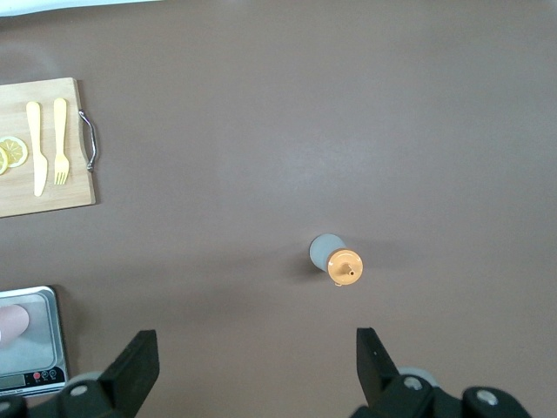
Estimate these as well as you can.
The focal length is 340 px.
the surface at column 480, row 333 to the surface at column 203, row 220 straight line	596 mm.
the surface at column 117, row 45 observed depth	636 mm.
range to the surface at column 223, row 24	639 mm.
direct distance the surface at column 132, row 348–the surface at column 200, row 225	530 mm.
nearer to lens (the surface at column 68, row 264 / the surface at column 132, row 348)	The surface at column 132, row 348.
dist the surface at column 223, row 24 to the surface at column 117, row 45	204 mm.
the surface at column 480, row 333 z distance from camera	670 mm.
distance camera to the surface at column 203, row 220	650 mm.
